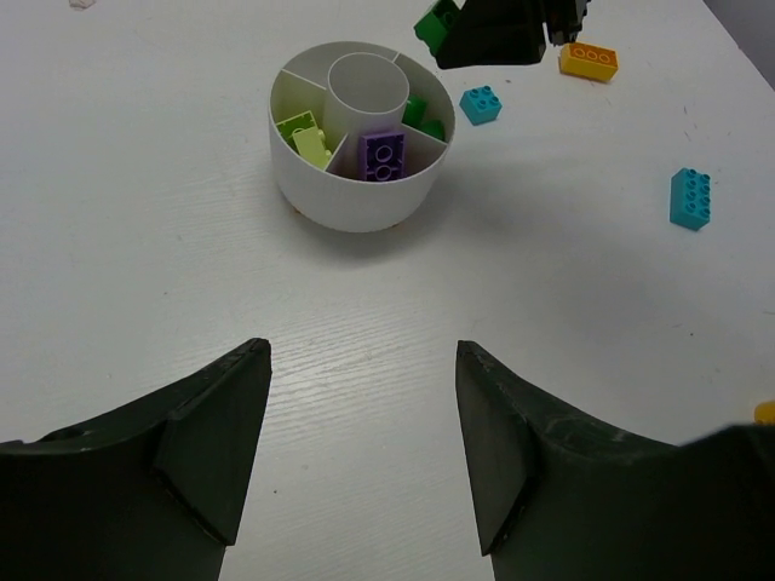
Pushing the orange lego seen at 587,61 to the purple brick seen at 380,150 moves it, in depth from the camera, closer
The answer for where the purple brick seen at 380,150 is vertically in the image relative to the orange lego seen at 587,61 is down.
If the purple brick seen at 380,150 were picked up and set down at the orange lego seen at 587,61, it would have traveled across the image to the right.
